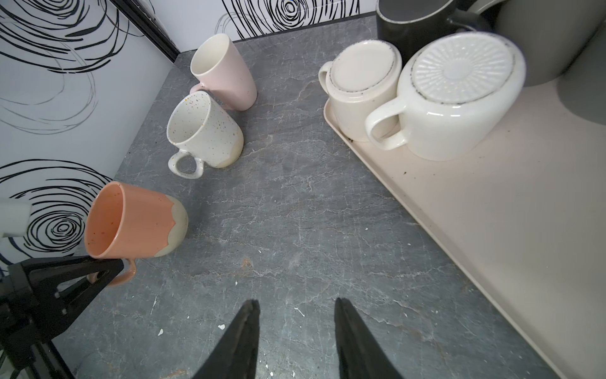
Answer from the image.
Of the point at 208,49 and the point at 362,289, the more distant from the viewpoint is the point at 208,49.
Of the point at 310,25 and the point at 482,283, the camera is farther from the point at 310,25.
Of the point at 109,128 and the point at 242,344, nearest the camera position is the point at 242,344.
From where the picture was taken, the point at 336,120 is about 31.8 centimeters away.
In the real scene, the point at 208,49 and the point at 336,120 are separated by 25.5 centimeters, point to point.
